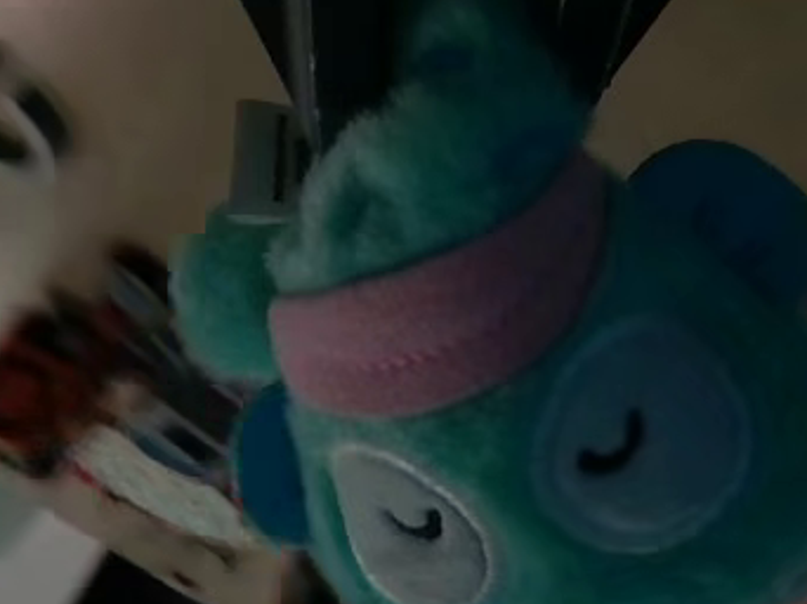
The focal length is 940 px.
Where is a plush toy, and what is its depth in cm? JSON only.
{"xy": [548, 435], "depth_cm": 7.3}
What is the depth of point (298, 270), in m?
0.076
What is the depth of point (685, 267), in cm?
7.6
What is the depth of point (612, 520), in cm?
7.8
